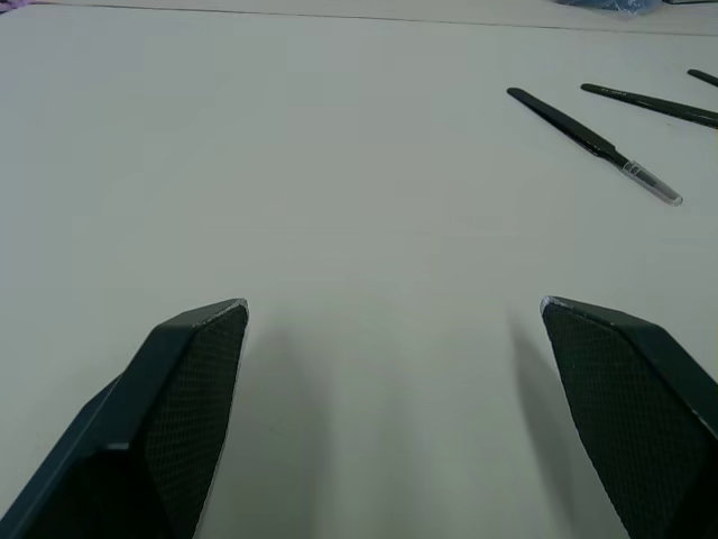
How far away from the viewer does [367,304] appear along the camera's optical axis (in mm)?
126

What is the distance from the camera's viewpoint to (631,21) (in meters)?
0.358

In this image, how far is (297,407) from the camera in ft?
0.337

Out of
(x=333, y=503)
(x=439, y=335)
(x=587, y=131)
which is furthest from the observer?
(x=587, y=131)

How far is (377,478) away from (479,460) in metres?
0.023

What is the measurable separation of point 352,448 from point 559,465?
4.5 centimetres

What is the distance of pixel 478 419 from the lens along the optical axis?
4.10 inches

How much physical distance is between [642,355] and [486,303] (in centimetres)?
6.2

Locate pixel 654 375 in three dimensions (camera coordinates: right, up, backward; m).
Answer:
(0.043, -0.016, -0.064)

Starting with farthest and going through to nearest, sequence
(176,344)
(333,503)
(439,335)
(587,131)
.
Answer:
(587,131)
(439,335)
(333,503)
(176,344)

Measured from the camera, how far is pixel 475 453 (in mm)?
98

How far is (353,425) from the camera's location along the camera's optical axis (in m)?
0.101

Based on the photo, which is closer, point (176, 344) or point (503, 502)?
point (176, 344)

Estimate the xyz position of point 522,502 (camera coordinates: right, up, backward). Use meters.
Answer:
(0.034, -0.048, -0.090)

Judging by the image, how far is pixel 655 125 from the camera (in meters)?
0.219

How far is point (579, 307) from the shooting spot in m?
0.089

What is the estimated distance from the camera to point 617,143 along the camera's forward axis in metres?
0.205

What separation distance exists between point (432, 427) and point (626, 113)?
0.211 meters

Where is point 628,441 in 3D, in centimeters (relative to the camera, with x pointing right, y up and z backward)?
(4.3, -2.7, -6.9)

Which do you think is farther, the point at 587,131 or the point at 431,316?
the point at 587,131

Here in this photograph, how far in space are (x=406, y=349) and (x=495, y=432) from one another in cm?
2.9

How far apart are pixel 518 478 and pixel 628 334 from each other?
0.140 feet

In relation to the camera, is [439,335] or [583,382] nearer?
[583,382]
